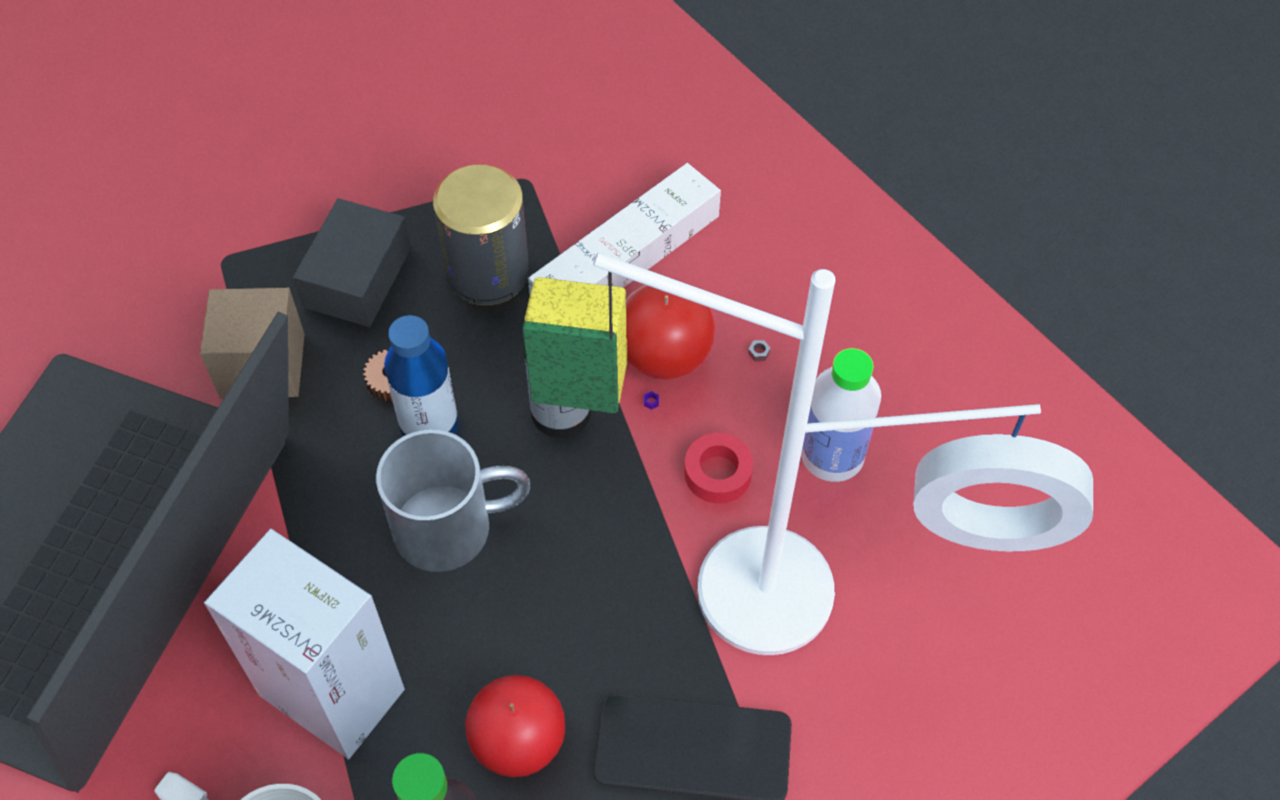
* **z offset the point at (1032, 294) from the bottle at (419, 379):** 4 feet
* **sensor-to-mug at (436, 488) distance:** 4 feet
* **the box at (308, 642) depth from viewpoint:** 3 feet
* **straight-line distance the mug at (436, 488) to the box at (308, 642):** 1 foot
